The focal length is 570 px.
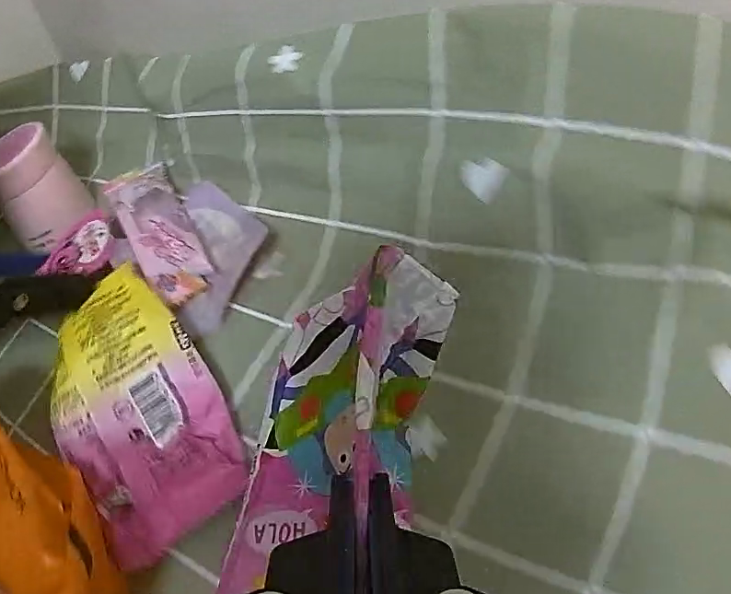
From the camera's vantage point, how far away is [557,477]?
14.6 cm

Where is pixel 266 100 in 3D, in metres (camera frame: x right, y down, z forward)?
(-0.040, -0.081, 0.223)

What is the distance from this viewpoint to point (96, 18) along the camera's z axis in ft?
0.929

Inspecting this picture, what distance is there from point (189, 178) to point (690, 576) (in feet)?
0.872

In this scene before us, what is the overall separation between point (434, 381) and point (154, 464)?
9.9cm

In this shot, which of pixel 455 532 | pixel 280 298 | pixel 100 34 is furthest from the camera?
pixel 100 34

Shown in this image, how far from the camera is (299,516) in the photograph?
0.122 m

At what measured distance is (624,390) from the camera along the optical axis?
14.2 centimetres

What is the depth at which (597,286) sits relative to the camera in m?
0.155

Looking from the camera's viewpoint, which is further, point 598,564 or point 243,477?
point 243,477

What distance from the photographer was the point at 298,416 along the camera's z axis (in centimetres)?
13.9

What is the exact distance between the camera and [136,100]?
286 mm

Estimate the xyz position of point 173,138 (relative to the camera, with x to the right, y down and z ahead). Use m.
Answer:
(-0.096, -0.082, 0.272)

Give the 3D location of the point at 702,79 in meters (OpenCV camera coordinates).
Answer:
(0.085, -0.057, 0.120)

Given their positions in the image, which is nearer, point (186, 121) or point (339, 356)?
point (339, 356)

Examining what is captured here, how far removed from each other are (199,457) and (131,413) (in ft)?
0.106

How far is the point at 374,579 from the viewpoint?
0.274 feet

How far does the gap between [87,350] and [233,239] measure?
3.07 inches

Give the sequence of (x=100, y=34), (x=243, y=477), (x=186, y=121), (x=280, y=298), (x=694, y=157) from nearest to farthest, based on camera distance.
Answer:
(x=694, y=157)
(x=243, y=477)
(x=280, y=298)
(x=186, y=121)
(x=100, y=34)

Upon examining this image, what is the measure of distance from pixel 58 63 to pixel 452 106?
0.920ft

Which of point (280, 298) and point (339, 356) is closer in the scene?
point (339, 356)

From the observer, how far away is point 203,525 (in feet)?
0.553

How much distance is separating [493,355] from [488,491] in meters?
0.042
